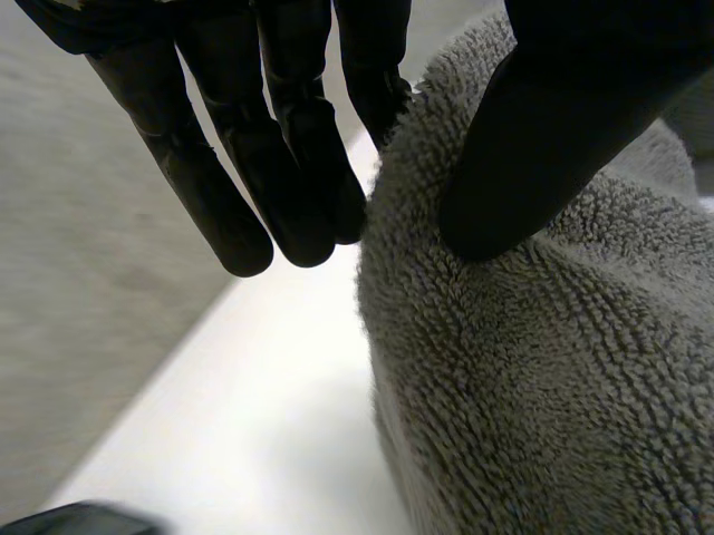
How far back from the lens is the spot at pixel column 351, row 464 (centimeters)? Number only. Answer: 33.1
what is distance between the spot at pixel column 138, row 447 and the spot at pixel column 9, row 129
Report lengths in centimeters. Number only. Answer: 37.3
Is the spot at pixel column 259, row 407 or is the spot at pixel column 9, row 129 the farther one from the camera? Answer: spot at pixel column 9, row 129
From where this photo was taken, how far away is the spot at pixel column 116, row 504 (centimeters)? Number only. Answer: 40.0
